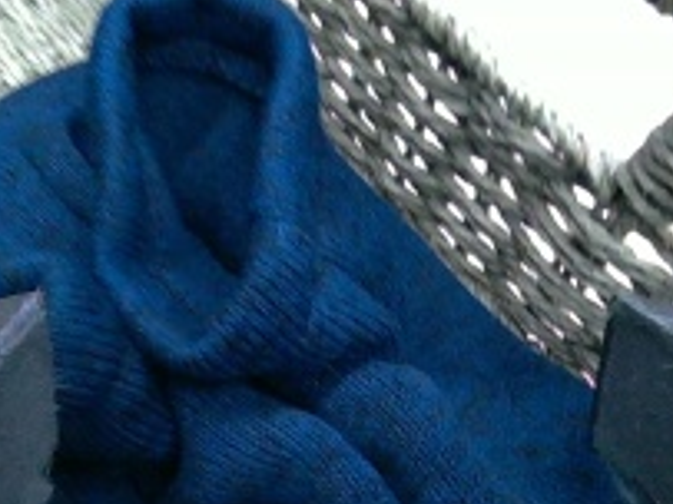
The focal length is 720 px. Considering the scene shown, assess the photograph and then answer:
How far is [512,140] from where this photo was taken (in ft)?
0.48

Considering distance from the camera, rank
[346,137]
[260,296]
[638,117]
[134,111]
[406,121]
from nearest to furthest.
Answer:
[260,296], [134,111], [406,121], [346,137], [638,117]

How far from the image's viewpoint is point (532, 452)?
14.6cm

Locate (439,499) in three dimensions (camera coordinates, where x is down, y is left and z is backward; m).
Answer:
(0.040, -0.016, -0.118)

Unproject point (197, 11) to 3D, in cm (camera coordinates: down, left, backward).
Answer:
(-4.8, 2.8, -14.4)

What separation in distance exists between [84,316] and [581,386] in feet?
0.36

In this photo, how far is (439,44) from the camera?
152 millimetres

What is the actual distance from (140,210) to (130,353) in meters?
0.03

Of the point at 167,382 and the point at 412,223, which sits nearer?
the point at 167,382

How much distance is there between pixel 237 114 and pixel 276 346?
0.06 metres

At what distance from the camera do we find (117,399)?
0.12 metres

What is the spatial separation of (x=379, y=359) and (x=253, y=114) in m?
0.06

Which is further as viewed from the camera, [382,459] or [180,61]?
[180,61]

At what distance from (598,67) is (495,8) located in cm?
4.0

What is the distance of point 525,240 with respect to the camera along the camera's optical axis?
0.16m

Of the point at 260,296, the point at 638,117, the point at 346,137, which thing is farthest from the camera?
the point at 638,117

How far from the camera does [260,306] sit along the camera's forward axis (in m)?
0.12

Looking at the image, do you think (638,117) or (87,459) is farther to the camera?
(638,117)

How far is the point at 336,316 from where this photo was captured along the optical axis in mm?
125

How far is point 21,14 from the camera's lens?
0.724 feet

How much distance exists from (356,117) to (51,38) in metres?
0.10

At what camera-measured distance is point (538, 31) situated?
0.26 metres

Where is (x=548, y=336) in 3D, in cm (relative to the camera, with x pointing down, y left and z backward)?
(2.0, -4.8, -17.1)
